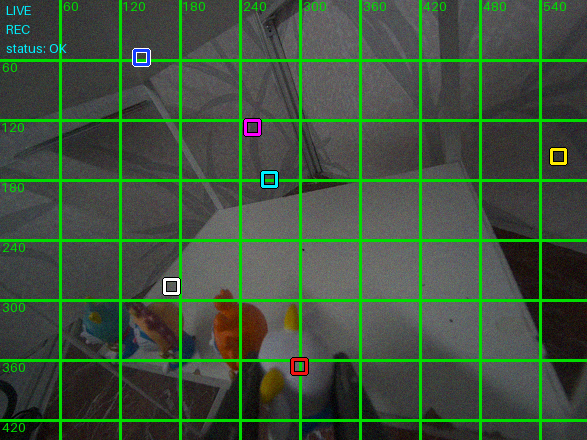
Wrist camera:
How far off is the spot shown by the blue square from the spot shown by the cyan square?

54.9 centimeters

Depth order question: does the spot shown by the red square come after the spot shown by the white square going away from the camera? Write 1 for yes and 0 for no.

0

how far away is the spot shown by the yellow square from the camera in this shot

29.5 centimeters

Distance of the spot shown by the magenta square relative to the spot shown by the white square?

52.6 centimeters

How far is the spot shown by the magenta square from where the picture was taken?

67.9 centimeters

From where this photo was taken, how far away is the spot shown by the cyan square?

74.4 centimeters

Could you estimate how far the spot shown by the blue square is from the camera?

19.7 centimeters

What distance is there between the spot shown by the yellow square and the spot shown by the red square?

39.7 centimeters

